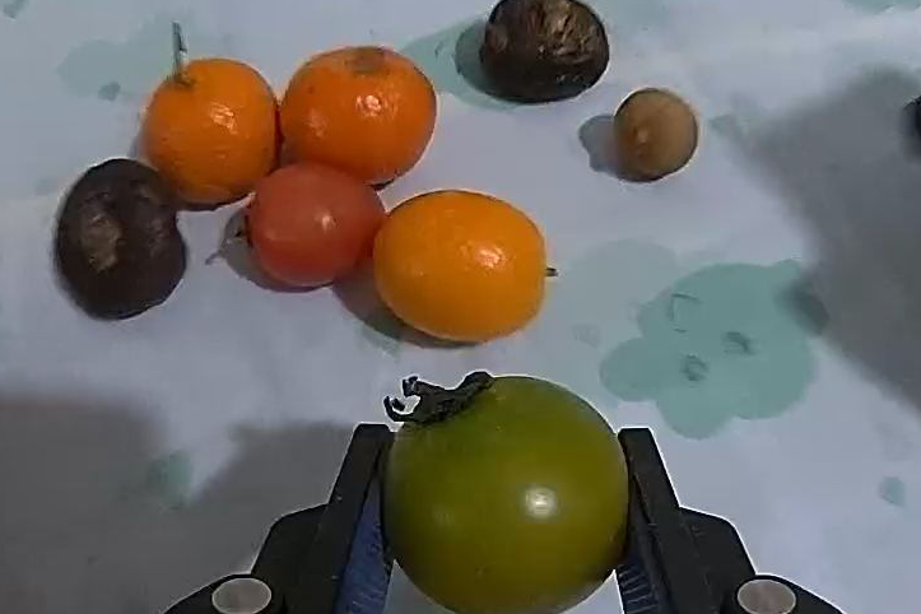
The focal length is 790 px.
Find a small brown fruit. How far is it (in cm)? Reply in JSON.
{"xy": [656, 135], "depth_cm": 21.3}
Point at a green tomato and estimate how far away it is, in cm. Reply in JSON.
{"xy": [506, 501], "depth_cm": 10.0}
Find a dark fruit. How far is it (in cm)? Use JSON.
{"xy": [117, 240], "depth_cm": 17.6}
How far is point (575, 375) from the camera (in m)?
0.189
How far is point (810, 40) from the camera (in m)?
0.270
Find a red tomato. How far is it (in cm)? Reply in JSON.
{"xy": [312, 224], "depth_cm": 17.8}
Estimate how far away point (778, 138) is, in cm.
23.9
